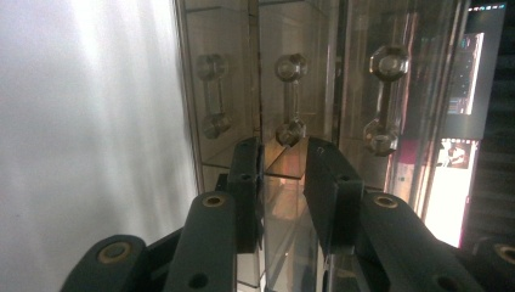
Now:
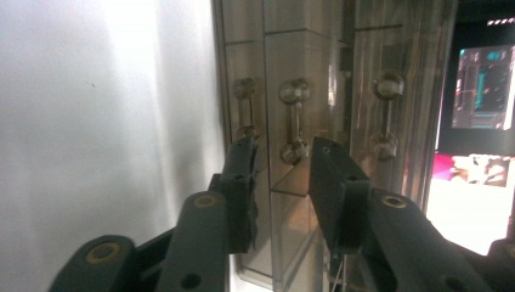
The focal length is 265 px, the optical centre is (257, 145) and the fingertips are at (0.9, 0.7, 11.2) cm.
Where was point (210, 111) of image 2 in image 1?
[173, 95]
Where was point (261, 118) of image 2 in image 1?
[234, 104]
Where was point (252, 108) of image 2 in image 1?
[221, 92]
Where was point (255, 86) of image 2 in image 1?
[225, 65]
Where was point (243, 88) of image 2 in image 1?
[209, 66]
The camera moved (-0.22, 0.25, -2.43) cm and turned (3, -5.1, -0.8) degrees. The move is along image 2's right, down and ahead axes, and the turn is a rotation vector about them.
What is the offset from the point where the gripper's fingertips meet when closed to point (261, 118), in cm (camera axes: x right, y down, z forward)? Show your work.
In image 1: (234, 104)
Lens distortion: small
With the camera's turn undone = (234, 104) rotated by (-3, 5.1, 0.8) degrees = (258, 118)
Parallax in x = 258 − 261 = -3 px, too small to triangulate
Estimated depth ≈ 13.5 cm
Right of the camera = (x − centre x) × depth / focal length = (261 − 257) × 13.5 / 265 = 0.2 cm
Down from the camera = (y − centre y) × depth / focal length = (118 − 145) × 13.5 / 265 = -1.4 cm
From the fingertips = (right, down, depth) − fingertips = (0.2, -1.4, 13.5) − (0.9, 0.7, 11.2) = (-0.7, -2.1, 2.3) cm
Is that point where the fingertips would close? no
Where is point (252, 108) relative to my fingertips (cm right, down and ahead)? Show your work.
In image 1: (221, 92)
Lens distortion: small
With the camera's turn undone = (221, 92) rotated by (-3, 5.1, 0.8) degrees = (246, 106)
Parallax in x = 246 − 252 = -6 px, too small to triangulate
Estimated depth ≈ 14.3 cm
Right of the camera = (x − centre x) × depth / focal length = (252 − 257) × 14.3 / 265 = -0.3 cm
Down from the camera = (y − centre y) × depth / focal length = (108 − 145) × 14.3 / 265 = -2.0 cm
From the fingertips = (right, down, depth) − fingertips = (-0.3, -2.0, 14.3) − (0.9, 0.7, 11.2) = (-1.2, -2.7, 3.1) cm
Is that point where the fingertips would close? no
